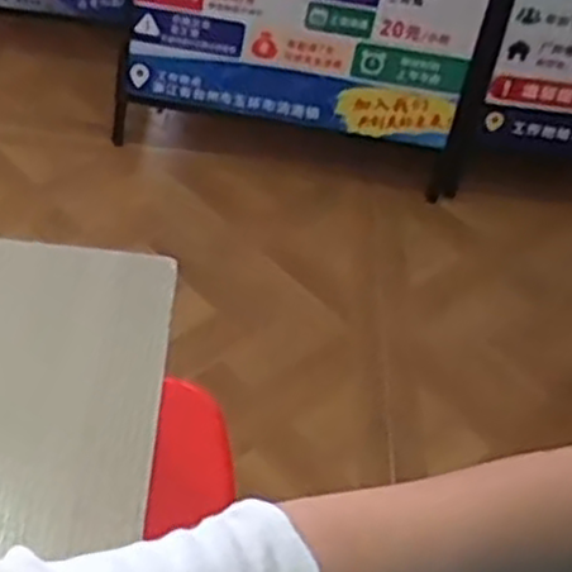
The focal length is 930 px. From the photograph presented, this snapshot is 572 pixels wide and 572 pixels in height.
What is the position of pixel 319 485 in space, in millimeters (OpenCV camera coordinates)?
(45, 272, 1266)

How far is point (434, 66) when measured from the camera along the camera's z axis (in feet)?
5.321

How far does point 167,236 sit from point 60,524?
1232mm

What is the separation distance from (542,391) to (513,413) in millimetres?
61

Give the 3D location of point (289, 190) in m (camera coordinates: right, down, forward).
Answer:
(0.002, -0.160, 1.622)

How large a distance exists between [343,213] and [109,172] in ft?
1.328

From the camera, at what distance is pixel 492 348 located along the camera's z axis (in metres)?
1.534

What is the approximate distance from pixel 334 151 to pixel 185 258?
0.333m

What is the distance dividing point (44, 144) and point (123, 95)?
16.2 cm

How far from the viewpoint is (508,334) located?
1560 millimetres

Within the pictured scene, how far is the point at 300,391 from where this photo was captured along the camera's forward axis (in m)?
1.368

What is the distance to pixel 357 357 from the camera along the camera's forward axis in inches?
57.23

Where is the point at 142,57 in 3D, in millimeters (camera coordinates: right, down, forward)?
(-241, -378, 1572)

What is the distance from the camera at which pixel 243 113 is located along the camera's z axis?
1.631 m

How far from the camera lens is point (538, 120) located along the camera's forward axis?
1.731m

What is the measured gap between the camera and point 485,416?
1.488 metres

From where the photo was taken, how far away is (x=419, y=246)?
1.614m
